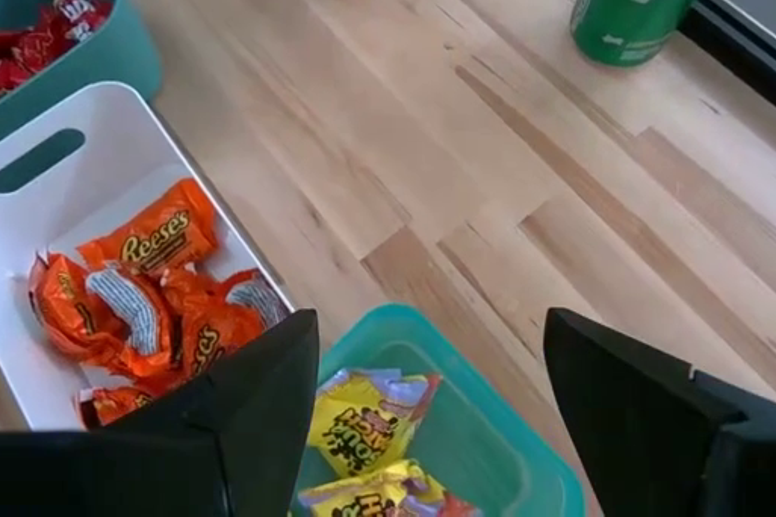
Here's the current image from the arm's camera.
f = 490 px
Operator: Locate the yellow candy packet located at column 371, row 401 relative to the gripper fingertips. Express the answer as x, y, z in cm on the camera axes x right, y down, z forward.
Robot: (-2.1, 5.8, 13.2)
